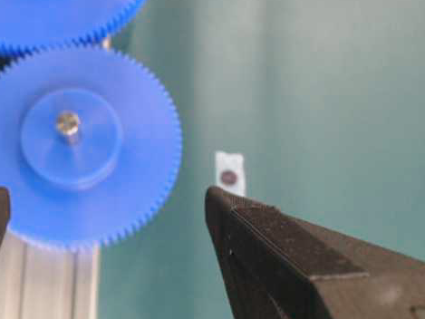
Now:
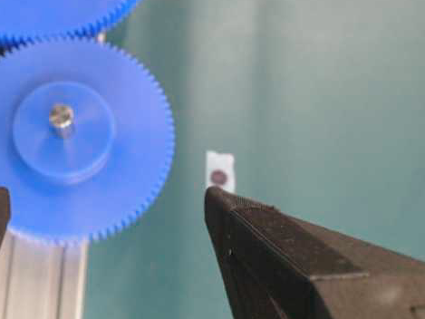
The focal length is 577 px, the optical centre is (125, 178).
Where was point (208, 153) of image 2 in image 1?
[217, 154]
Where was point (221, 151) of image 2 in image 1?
[230, 152]
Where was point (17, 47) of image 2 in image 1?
[23, 57]
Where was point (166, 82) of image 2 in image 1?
[172, 84]
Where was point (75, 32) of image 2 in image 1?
[80, 39]
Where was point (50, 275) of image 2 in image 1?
[63, 280]
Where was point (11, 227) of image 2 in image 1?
[20, 233]
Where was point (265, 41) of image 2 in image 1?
[270, 39]
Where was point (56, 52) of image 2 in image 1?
[61, 59]
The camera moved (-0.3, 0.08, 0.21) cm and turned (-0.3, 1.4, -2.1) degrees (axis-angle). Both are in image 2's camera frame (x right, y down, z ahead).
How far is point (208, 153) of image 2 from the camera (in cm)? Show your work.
In image 1: (217, 154)
Lens distortion: small
With the camera's turn undone = (217, 154) rotated by (0.3, -1.4, 2.1) degrees = (203, 154)
Parallax in x = 203 - 208 = -5 px, too small to triangulate
Depth ~ 36.9 cm
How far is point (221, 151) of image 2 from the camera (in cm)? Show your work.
In image 1: (230, 152)
Lens distortion: small
With the camera's turn undone = (230, 152) rotated by (0.3, -1.4, 2.1) degrees = (216, 153)
Parallax in x = 216 - 221 = -5 px, too small to triangulate
Depth ~ 36.9 cm
